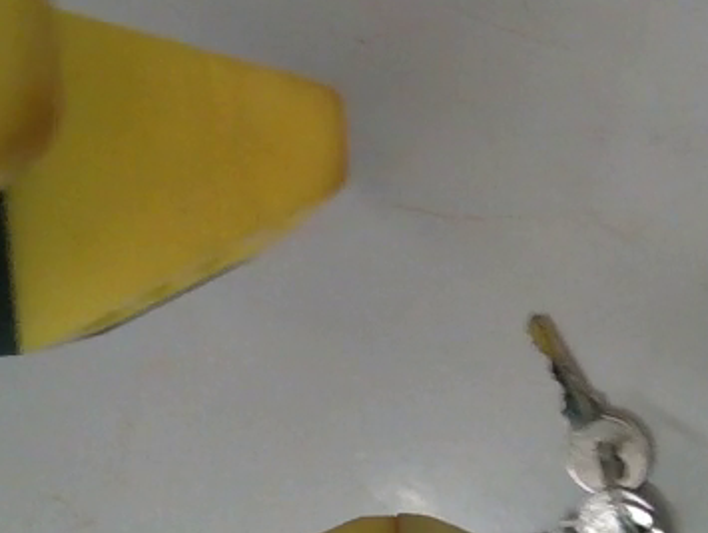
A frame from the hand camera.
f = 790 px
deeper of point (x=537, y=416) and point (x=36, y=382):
point (x=36, y=382)
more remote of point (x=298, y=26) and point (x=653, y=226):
point (x=298, y=26)
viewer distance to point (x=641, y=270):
15.3 cm
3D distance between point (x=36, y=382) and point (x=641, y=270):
21.0 cm
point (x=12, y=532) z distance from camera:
27.4 cm
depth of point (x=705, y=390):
14.4 cm
